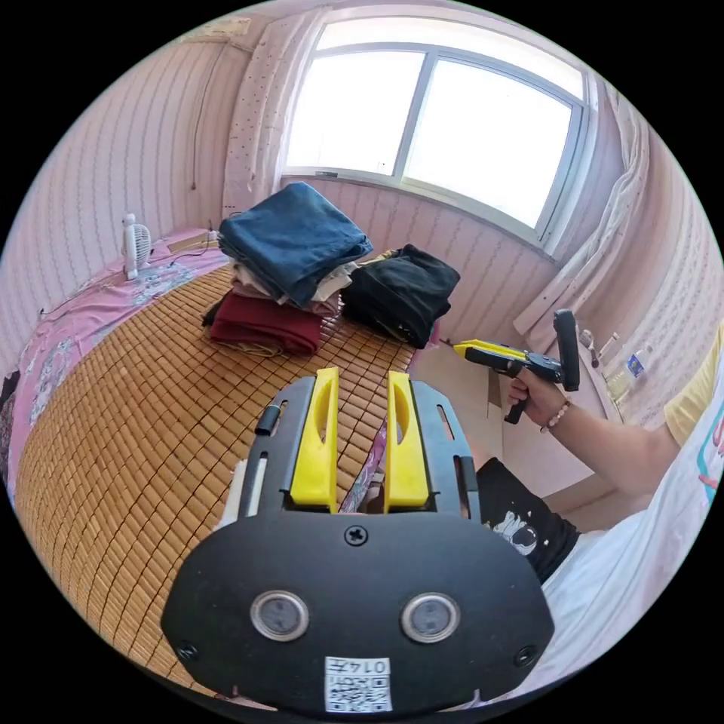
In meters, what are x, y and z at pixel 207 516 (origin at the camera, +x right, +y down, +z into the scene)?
(-0.261, 0.243, 0.241)

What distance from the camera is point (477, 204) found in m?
1.072

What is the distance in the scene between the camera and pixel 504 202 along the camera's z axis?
1.002m

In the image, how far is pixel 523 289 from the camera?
1184 mm

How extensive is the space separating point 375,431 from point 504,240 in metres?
1.436

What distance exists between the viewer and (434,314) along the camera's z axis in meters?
0.619

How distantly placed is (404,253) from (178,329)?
2.697 feet

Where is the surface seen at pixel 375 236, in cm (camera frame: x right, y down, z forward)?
(7.5, -94.7, 134.6)

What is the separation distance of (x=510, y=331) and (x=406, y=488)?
5.893ft

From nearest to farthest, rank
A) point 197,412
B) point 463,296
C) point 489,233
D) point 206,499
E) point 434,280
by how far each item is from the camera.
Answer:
point 206,499 → point 197,412 → point 434,280 → point 489,233 → point 463,296

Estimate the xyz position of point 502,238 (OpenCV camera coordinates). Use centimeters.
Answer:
(88.7, -83.7, 103.9)

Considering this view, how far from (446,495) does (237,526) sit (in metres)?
0.065

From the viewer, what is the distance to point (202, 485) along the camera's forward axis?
0.893 feet

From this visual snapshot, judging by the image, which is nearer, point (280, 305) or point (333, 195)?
point (280, 305)

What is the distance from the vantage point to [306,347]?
20.03 inches

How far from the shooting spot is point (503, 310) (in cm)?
134.3

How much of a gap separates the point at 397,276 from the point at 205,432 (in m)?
0.633

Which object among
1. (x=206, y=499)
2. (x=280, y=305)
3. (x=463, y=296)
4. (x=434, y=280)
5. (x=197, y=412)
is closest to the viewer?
(x=206, y=499)

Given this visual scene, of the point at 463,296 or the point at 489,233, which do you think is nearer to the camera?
the point at 489,233

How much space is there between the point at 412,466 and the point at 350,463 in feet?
1.094

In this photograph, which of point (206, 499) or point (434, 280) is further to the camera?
point (434, 280)

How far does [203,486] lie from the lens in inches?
10.66

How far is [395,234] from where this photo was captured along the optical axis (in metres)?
1.291
